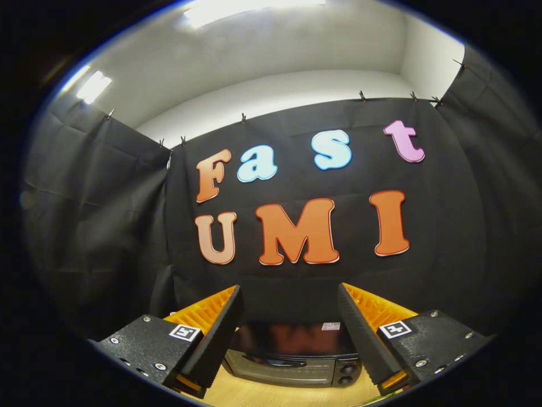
[request] Along the viewing direction, how far away is the spot at (x=334, y=190)? No need to be exact.
[reply] 74 cm
[request] How far away from the viewer does the white wall at (x=283, y=84) sit? No need to be exact.
[reply] 171 cm
[request] Guess how far the spot at (x=158, y=270) is from the lens. No need to be exact.
[reply] 88 cm
[request] Pick the farther one: the spot at (x=240, y=219) or the spot at (x=354, y=224).
[reply] the spot at (x=240, y=219)
[request] Which is nearest the camera out of the spot at (x=131, y=241) and the spot at (x=346, y=96)?
[reply] the spot at (x=131, y=241)
